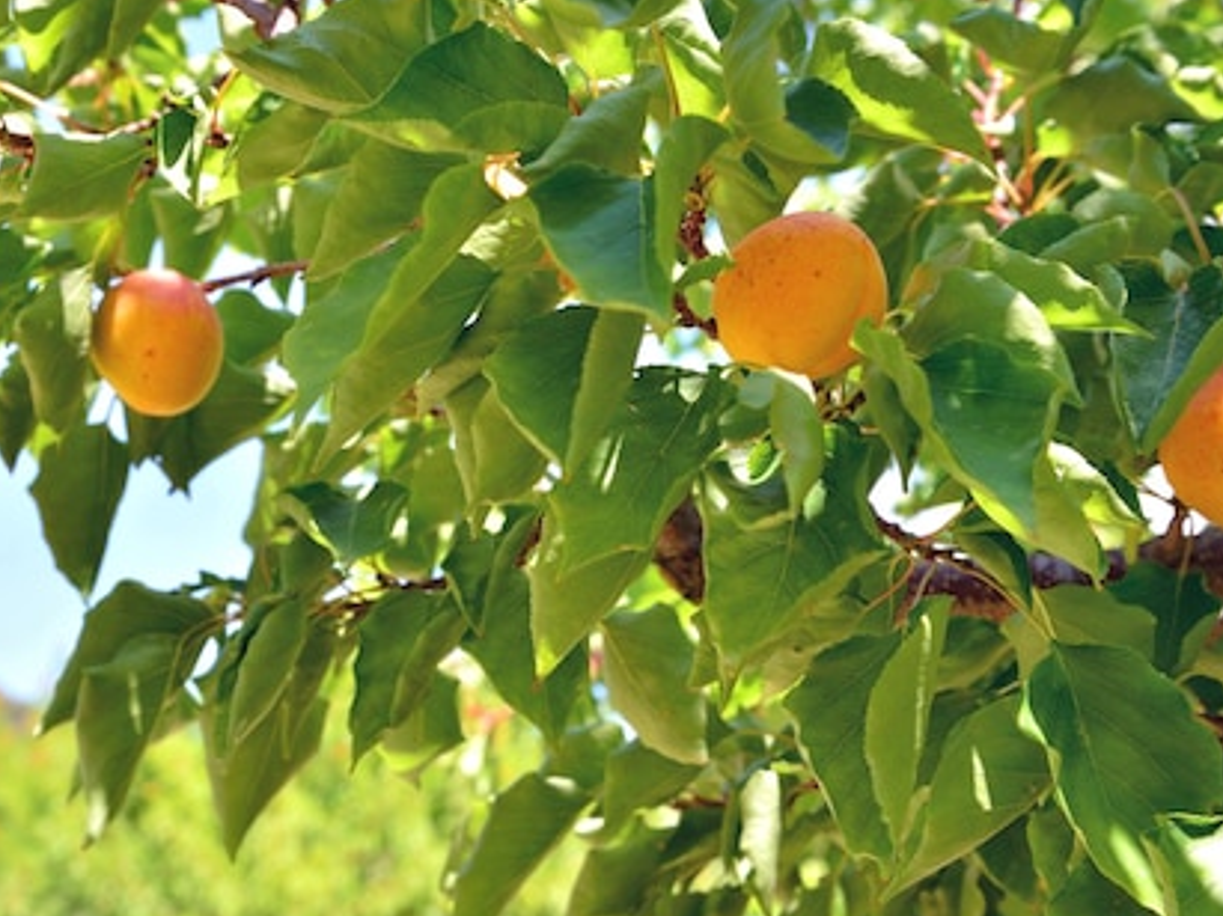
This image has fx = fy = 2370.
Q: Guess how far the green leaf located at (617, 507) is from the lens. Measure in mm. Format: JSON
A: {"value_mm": 546}
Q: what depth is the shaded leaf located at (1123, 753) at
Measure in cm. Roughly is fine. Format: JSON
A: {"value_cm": 55}
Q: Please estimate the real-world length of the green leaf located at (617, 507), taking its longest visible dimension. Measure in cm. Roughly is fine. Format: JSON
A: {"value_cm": 8}
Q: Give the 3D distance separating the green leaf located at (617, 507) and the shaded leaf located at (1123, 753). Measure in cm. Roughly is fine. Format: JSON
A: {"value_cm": 13}
